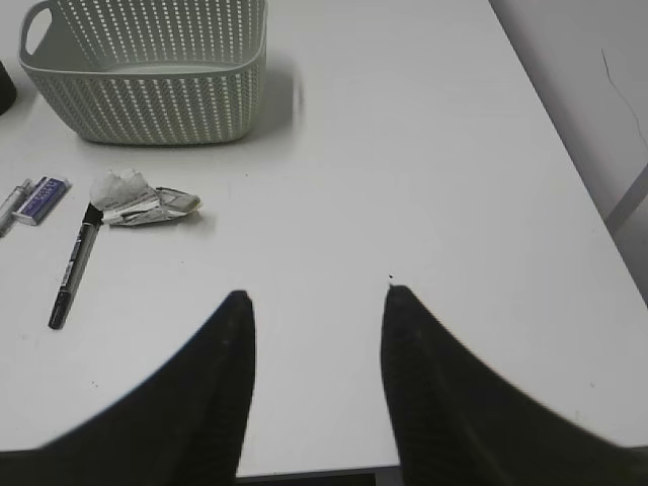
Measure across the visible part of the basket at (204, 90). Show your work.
True span ≈ 18.8 cm
Edge pixels: (27, 72), (264, 72)
Span in the image = 264 − 27 = 237 px
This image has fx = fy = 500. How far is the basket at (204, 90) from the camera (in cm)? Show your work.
Distance from the camera = focal length × true span ÷ span in the image = 500 × 18.8 ÷ 237 = 39.7 cm
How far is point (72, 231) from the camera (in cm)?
40.7
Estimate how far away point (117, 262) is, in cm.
38.8
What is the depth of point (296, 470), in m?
0.30
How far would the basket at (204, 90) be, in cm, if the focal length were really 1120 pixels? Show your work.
Distance from the camera = focal length × true span ÷ span in the image = 1120 × 18.8 ÷ 237 = 88.8 cm
